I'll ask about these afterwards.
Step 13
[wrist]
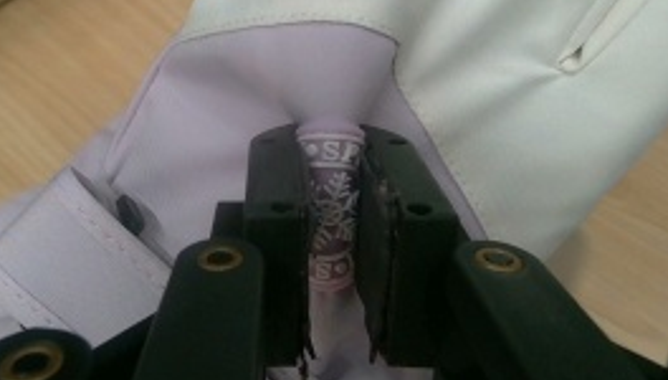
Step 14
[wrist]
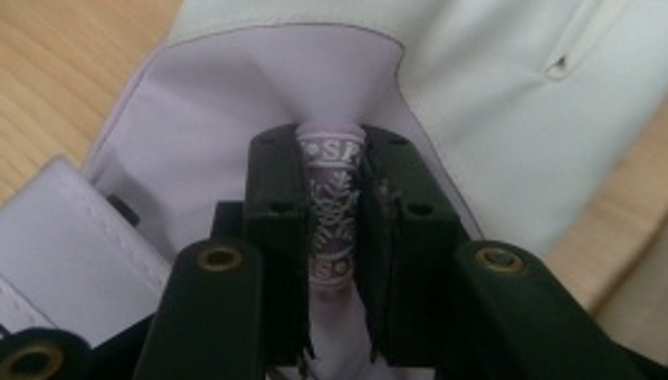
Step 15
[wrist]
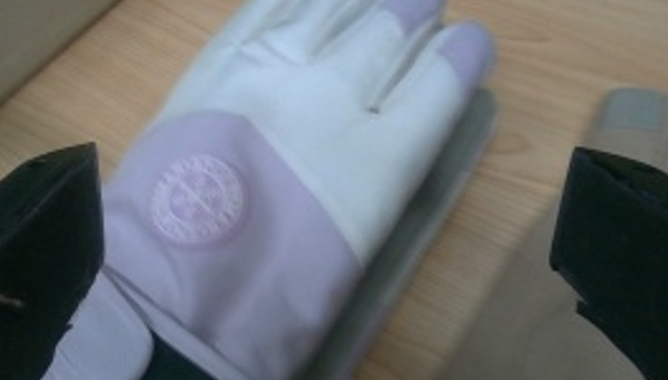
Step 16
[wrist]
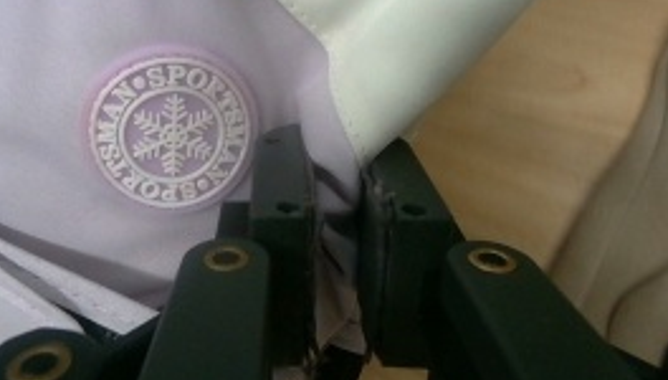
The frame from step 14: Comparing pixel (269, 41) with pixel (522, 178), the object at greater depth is pixel (522, 178).
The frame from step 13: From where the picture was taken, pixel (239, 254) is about 7.0 centimetres away.
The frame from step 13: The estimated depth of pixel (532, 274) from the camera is 7.1 centimetres.
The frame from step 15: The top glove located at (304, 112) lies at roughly 17.5 centimetres from the camera.
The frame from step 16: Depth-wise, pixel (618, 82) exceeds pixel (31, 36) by 12.8 centimetres.
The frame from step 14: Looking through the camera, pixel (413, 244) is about 7.8 centimetres away.
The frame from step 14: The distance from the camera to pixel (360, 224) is 9.7 centimetres.
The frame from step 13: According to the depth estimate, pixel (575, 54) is 11.0 centimetres from the camera.
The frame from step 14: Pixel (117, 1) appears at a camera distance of 21.4 centimetres.
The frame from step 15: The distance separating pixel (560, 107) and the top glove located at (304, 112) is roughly 13.2 centimetres.
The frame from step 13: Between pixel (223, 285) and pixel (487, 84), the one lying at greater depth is pixel (487, 84).
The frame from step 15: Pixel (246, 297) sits 15.2 centimetres from the camera.
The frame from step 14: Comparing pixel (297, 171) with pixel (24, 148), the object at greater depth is pixel (24, 148).
